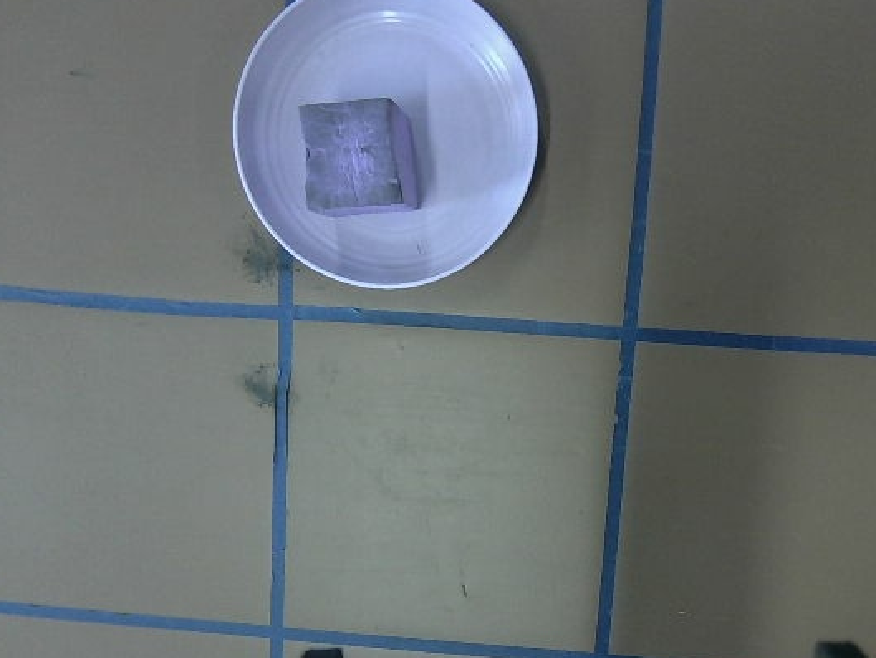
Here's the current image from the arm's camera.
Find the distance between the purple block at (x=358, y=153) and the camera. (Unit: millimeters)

463

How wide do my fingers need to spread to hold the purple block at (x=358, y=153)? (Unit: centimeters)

6.9

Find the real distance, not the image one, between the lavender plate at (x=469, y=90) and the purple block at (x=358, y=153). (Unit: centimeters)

9.7

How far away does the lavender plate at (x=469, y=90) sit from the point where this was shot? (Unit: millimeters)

510

